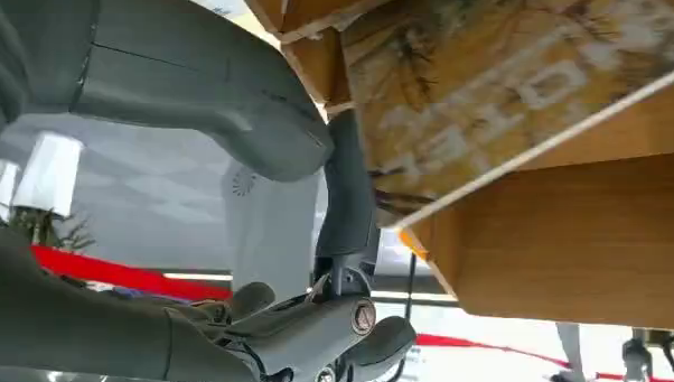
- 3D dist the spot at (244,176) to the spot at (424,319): 450 cm.
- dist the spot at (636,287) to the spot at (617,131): 5 cm.
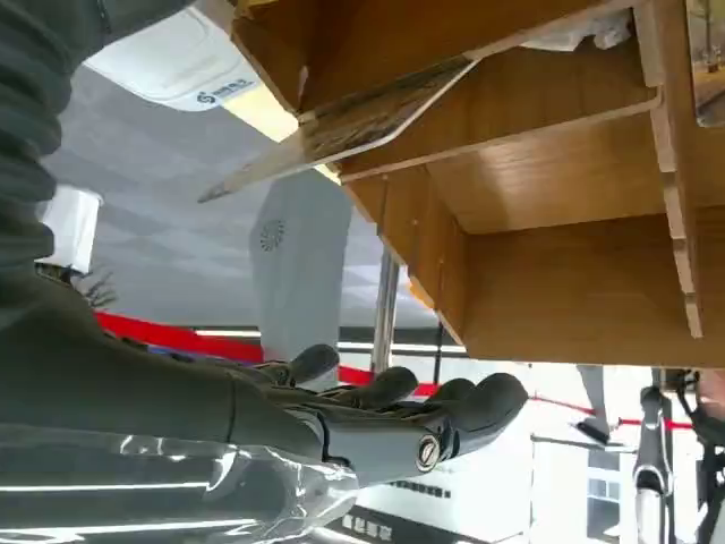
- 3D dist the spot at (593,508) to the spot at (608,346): 603 cm.
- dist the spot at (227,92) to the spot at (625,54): 18 cm.
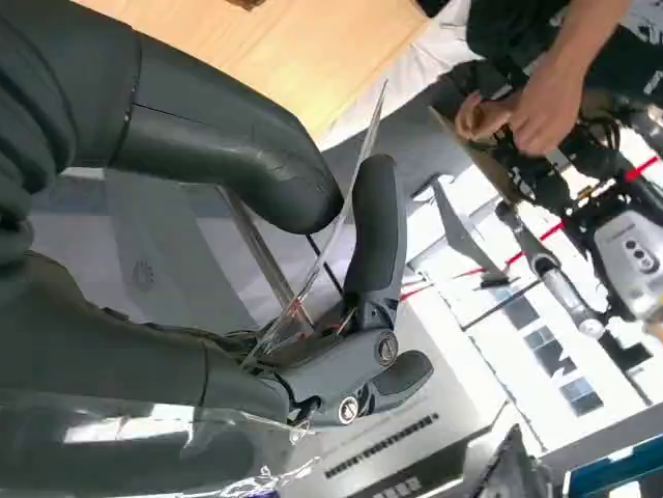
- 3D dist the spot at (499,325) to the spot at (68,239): 521 cm.
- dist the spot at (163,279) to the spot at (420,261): 516 cm.
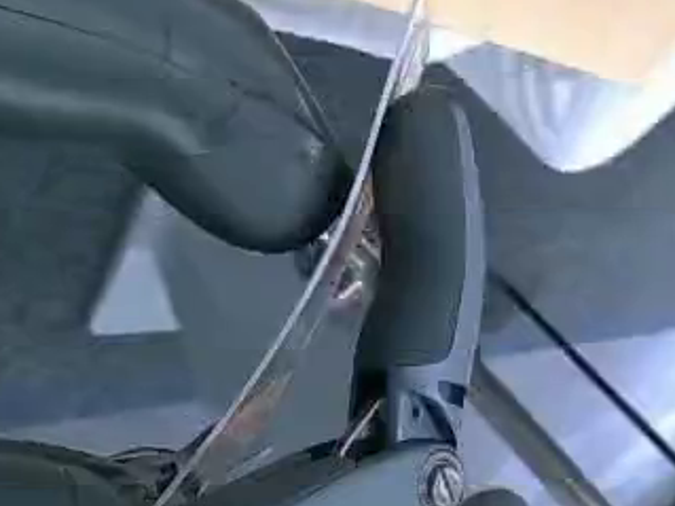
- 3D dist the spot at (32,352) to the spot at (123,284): 19 cm.
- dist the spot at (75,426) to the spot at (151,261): 41 cm.
